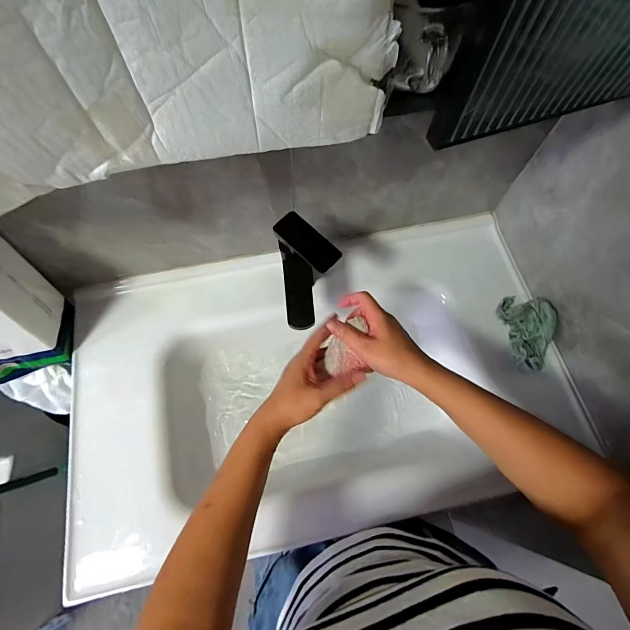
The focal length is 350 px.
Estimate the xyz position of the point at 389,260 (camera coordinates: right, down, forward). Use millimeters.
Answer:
(137, -100, 649)

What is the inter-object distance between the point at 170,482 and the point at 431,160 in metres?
0.627

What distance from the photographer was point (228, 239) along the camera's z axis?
1.979 feet

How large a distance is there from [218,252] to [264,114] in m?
0.371

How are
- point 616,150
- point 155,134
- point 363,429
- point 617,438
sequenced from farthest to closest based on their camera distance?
point 363,429
point 617,438
point 616,150
point 155,134

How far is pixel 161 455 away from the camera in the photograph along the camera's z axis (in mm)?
549

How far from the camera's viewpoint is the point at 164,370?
585 mm

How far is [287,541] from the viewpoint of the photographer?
1.598 ft

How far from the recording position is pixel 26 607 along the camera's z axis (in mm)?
982

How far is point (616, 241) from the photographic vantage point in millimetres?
459

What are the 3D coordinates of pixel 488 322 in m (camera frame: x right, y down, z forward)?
(0.299, 0.013, 0.607)

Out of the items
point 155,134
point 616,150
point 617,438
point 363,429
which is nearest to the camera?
point 155,134

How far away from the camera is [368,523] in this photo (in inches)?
19.28

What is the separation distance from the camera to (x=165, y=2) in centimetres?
20.2

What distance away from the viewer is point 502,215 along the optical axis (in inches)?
26.21

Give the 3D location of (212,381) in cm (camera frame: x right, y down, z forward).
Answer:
(-19.3, 12.5, 66.1)

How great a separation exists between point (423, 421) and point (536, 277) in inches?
12.62

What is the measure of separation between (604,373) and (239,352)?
0.592m

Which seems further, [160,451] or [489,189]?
[489,189]

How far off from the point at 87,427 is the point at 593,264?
2.586 ft

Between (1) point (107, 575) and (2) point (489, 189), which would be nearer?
(1) point (107, 575)

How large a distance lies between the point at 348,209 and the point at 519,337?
361mm

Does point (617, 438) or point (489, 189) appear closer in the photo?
point (617, 438)
